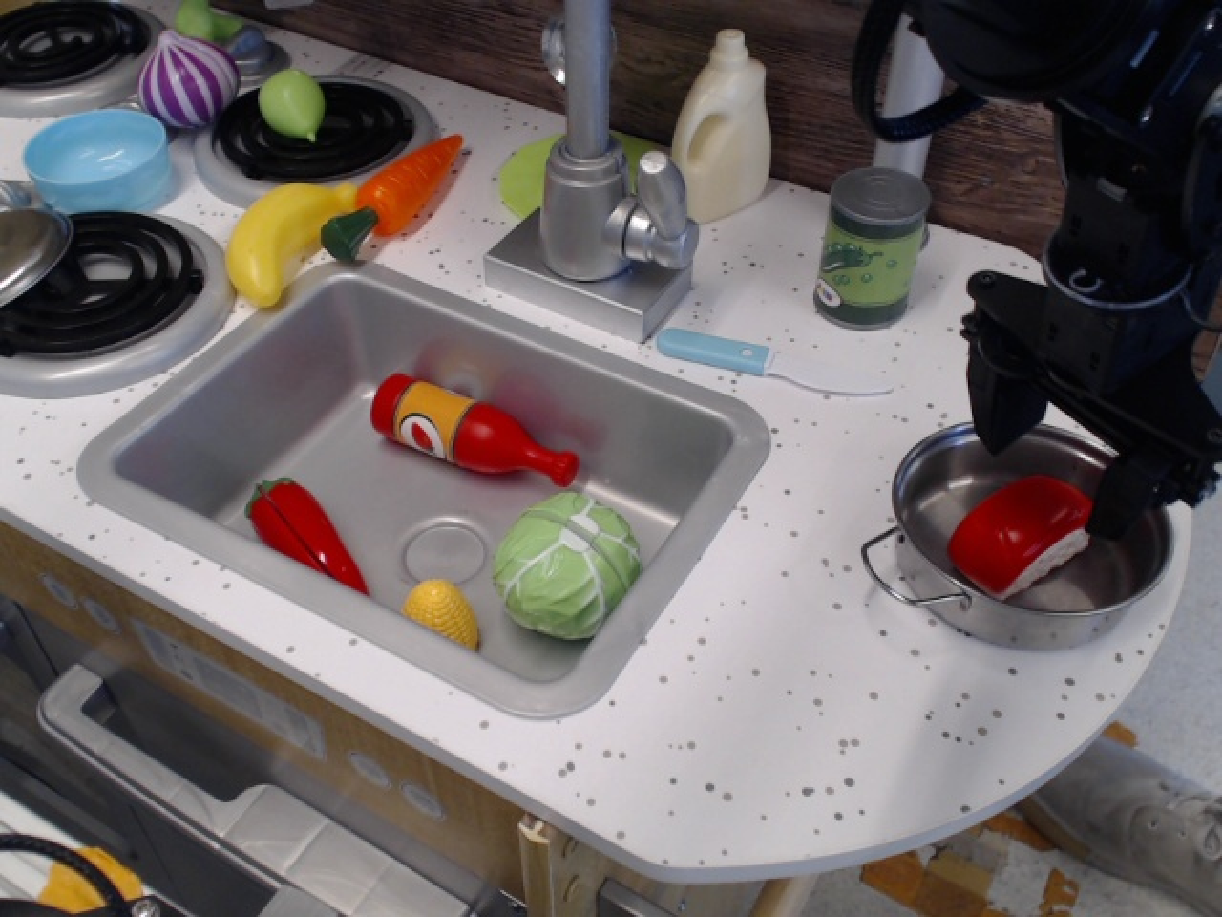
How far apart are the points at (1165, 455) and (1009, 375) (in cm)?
6.0
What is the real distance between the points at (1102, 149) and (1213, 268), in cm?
6.2
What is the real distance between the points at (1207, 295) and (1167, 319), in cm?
1.8
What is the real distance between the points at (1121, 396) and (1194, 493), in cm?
3.8
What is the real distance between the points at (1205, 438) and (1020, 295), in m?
0.078
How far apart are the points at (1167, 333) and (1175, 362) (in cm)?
1.3
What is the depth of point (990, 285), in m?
0.399
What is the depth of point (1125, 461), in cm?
36.9
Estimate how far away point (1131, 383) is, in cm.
36.5
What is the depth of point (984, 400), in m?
0.417
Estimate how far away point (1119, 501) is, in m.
0.381
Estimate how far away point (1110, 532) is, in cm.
39.7
